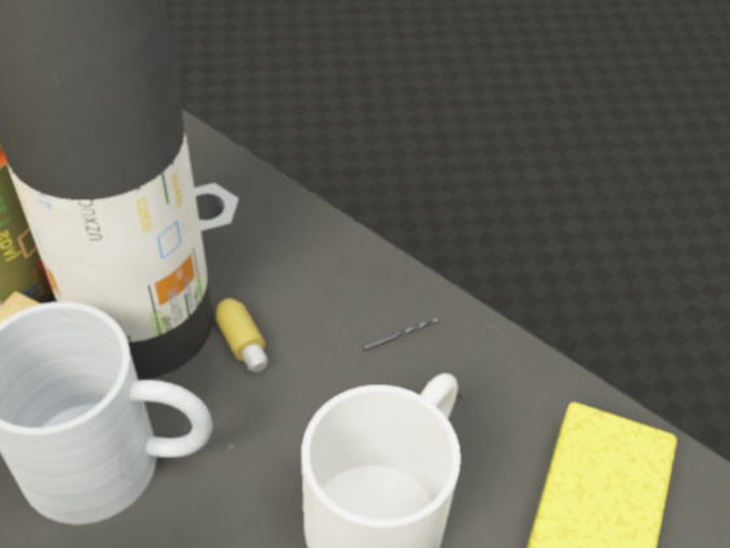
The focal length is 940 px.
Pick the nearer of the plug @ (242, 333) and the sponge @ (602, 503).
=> the sponge
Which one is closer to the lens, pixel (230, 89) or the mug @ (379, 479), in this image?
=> the mug @ (379, 479)
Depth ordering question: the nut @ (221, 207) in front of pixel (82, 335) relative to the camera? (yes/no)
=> no
